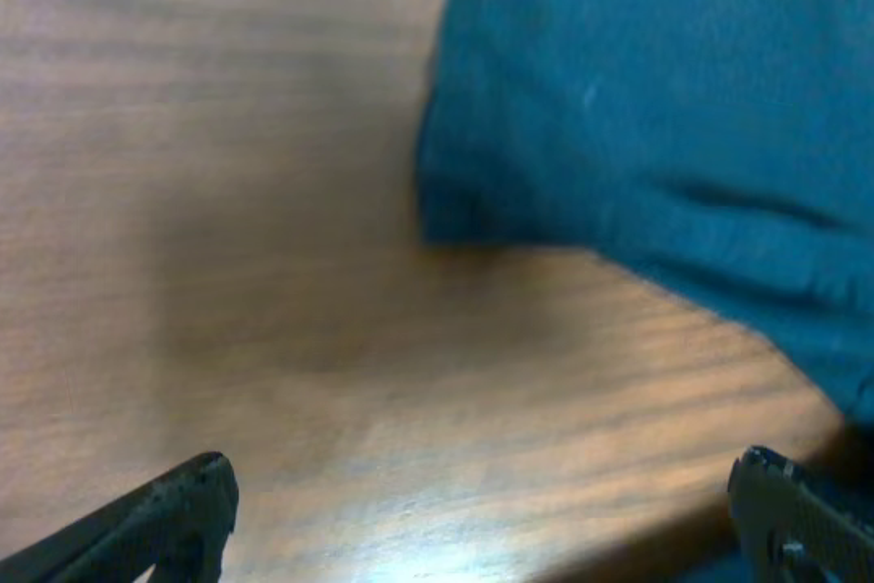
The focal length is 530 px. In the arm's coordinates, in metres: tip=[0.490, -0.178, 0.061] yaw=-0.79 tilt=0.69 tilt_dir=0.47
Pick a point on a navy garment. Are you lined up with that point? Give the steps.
Navy garment: pixel (743, 142)
Spot straight below the gripper: (426, 445)
Error right in the picture ~ 0.120 m
Error up in the picture ~ 0.112 m
Picture right, in the arm's axes = (cos(yaw), sin(yaw)) = (cos(-0.79), sin(-0.79)) = (0.704, -0.710)
Picture up, in the arm's axes = (-sin(yaw), cos(yaw)) = (0.710, 0.704)
Move = error right * picture right + error up * picture up = 0.120 * (0.704, -0.710) + 0.112 * (0.710, 0.704) = (0.164, -0.006) m
Target = tip + move = (0.490, -0.178) + (0.164, -0.006) = (0.654, -0.184) m
Length of the move = sqrt(0.164**2 + (-0.006)**2) = 0.164 m
Lined up (within 0.02 m)? 0.164 >= 0.02, so no
